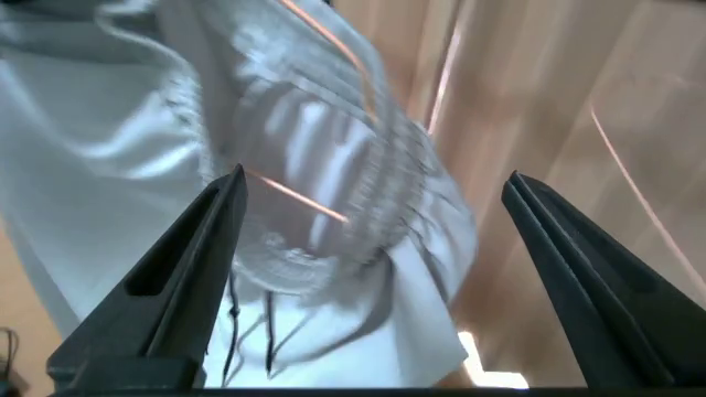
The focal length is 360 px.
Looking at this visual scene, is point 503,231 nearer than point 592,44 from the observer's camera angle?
No

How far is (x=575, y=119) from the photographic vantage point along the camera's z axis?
0.631m

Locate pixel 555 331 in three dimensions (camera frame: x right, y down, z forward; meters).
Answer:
(0.527, 0.346, 0.921)

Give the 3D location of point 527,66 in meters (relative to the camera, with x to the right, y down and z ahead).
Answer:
(0.311, -0.233, 0.630)

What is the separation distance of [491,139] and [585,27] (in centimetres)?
25.2

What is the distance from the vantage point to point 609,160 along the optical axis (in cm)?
63.3

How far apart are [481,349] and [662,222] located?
0.678 metres

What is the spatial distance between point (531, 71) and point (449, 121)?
192 mm

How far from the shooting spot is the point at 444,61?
28.27 inches

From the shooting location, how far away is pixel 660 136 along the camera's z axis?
569mm

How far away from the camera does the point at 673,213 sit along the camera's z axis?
24.25 inches

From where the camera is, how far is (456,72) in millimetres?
712

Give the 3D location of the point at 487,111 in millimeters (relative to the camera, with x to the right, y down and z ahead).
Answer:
(271, -174, 719)

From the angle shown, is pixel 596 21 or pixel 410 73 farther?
pixel 410 73

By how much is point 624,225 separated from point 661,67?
296 mm

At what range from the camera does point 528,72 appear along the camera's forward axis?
635 mm

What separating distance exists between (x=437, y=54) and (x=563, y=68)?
0.232 metres

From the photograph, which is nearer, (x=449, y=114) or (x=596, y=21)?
(x=596, y=21)

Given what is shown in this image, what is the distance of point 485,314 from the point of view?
3.420 feet

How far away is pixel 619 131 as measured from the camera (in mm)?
600

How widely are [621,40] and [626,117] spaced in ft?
0.412
